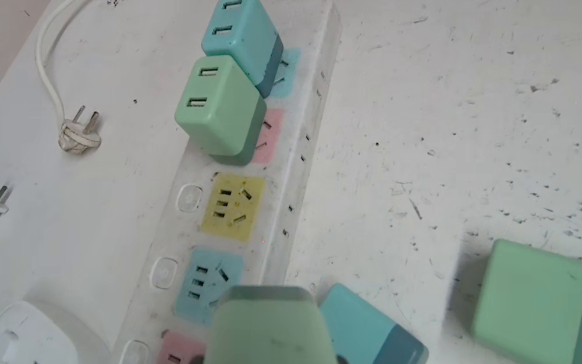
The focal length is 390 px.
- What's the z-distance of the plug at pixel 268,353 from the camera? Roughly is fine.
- 7 centimetres
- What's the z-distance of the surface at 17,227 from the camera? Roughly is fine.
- 33 centimetres
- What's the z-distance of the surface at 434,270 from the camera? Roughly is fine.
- 20 centimetres
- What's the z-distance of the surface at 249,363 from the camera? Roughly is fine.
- 7 centimetres
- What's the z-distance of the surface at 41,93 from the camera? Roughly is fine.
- 40 centimetres
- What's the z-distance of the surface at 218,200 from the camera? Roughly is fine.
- 23 centimetres
